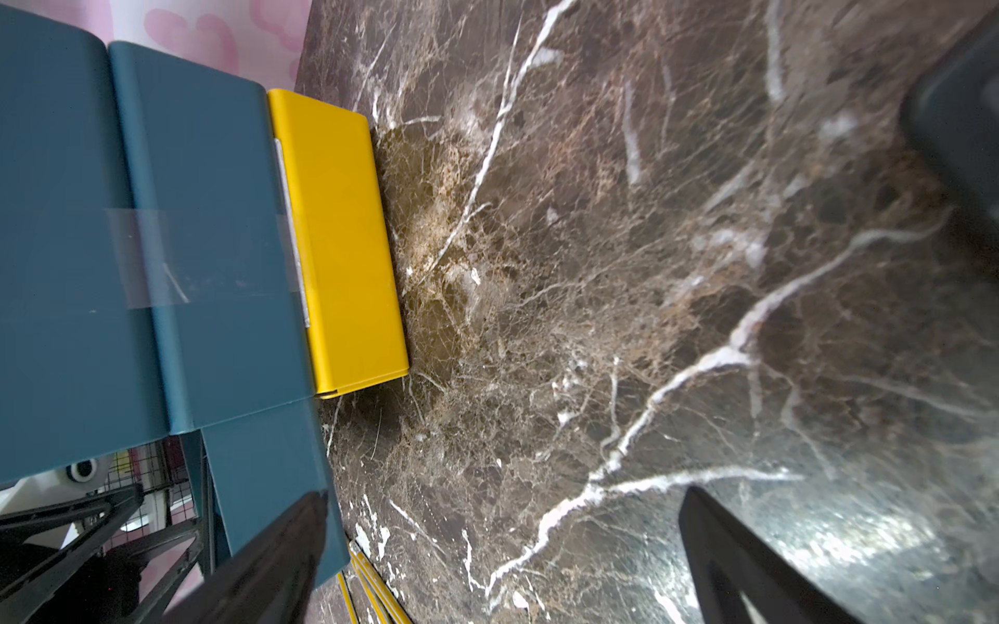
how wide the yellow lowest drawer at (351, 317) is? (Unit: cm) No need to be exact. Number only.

7

